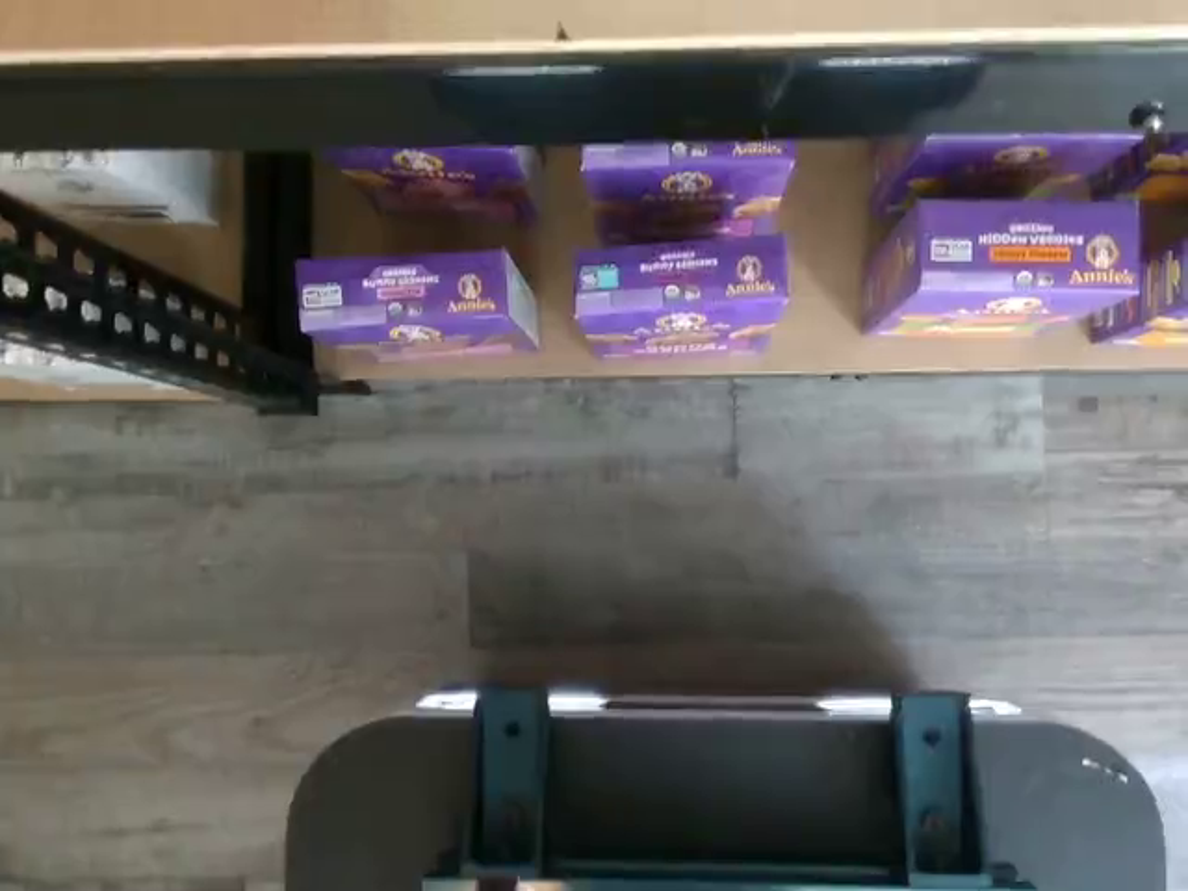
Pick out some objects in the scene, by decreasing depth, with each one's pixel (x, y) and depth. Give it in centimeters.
black metal shelf bracket: [279, 197]; 88.9 cm
purple snack box: [496, 184]; 83.9 cm
white box: [151, 186]; 82.5 cm
purple snack box: [637, 192]; 78.1 cm
purple snack box: [936, 166]; 76.9 cm
purple snack box: [455, 303]; 73.0 cm
purple snack box: [704, 296]; 72.3 cm
purple snack box: [949, 268]; 71.1 cm
black metal shelf bracket: [64, 290]; 59.2 cm

